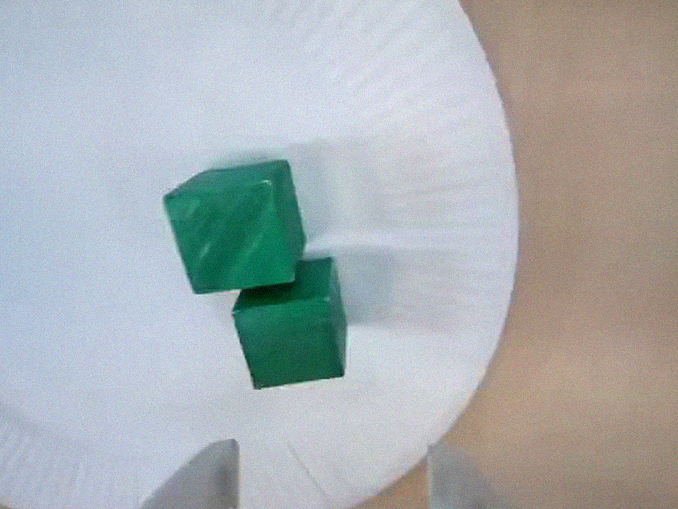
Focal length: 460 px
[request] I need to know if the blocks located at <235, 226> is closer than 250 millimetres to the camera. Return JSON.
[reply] {"result": true}
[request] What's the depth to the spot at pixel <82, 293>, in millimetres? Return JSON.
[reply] {"result_mm": 145}
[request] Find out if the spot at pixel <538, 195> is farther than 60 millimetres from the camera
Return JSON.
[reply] {"result": true}
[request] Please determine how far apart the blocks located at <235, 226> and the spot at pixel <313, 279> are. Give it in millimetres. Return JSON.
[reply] {"result_mm": 28}
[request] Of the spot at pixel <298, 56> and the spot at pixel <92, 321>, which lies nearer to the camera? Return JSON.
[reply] {"result": "spot at pixel <298, 56>"}
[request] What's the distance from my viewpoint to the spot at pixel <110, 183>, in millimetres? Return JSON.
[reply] {"result_mm": 134}
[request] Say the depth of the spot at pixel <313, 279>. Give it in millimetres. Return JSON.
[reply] {"result_mm": 130}
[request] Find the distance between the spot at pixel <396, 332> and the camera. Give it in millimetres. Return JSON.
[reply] {"result_mm": 149}
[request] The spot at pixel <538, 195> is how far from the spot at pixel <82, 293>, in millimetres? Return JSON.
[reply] {"result_mm": 145}
